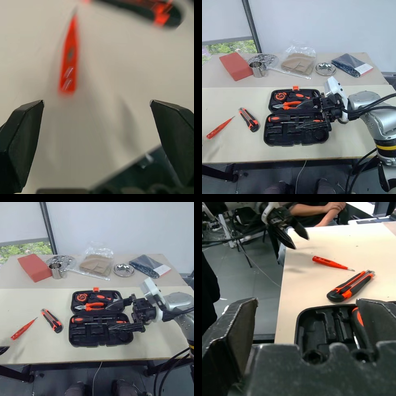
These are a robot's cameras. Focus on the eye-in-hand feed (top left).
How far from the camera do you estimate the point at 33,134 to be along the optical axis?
82 mm

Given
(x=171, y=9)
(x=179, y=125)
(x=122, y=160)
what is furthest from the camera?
(x=171, y=9)

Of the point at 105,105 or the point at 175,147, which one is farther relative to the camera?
the point at 105,105

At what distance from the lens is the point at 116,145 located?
15.2cm

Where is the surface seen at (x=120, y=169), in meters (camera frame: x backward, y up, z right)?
(-0.147, -0.065, 0.021)

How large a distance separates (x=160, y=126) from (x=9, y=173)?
0.264 feet

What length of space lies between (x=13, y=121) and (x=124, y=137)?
112 mm

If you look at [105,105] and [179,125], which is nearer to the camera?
[179,125]

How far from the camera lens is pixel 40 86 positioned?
0.517 feet

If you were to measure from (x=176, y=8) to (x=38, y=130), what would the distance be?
222mm

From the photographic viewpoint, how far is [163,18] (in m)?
0.204

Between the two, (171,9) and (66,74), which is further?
(171,9)

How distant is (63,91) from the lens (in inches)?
6.29

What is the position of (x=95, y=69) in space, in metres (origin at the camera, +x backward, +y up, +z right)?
(-0.173, 0.030, -0.002)

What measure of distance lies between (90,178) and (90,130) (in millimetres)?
42

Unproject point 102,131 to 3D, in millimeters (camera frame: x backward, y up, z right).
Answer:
(-155, -33, 5)

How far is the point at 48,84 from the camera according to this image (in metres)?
0.159

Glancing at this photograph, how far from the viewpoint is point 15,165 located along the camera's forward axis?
0.202ft

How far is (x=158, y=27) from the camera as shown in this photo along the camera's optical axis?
0.665 ft

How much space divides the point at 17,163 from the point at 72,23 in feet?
0.557

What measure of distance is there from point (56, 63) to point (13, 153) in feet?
0.403

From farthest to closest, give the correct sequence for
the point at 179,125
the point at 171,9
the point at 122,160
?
the point at 171,9, the point at 122,160, the point at 179,125

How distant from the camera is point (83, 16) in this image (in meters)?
0.194
